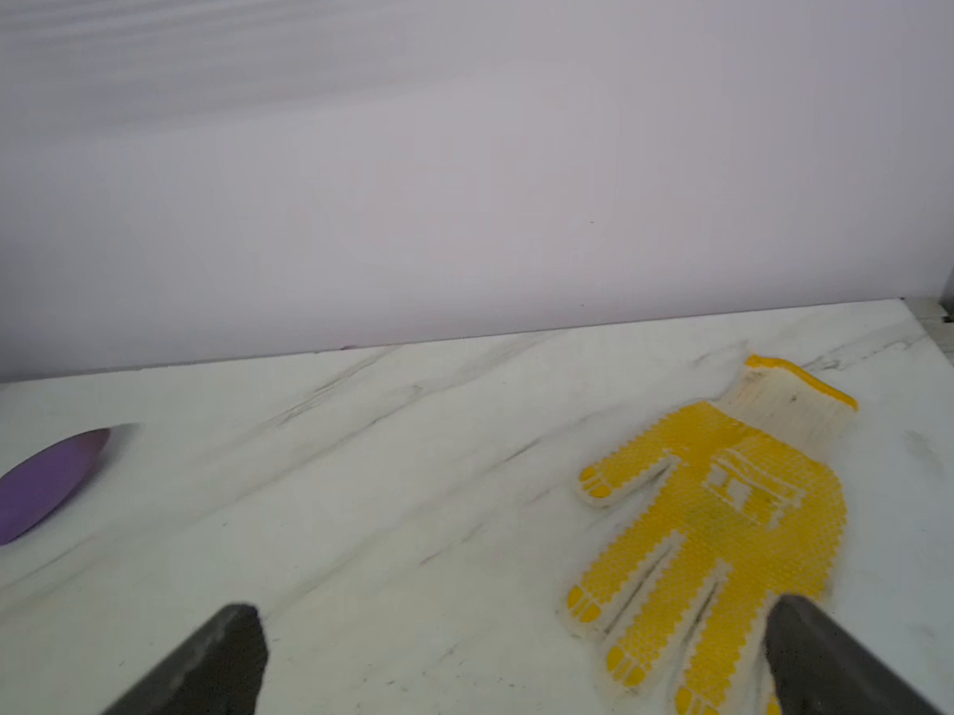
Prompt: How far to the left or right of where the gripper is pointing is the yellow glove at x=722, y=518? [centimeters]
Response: right: 12.6 cm

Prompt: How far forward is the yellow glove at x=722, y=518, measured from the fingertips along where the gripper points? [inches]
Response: 7.0 in

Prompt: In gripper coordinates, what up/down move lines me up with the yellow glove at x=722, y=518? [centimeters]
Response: down: 15.2 cm

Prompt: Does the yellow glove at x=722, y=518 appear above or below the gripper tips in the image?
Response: above

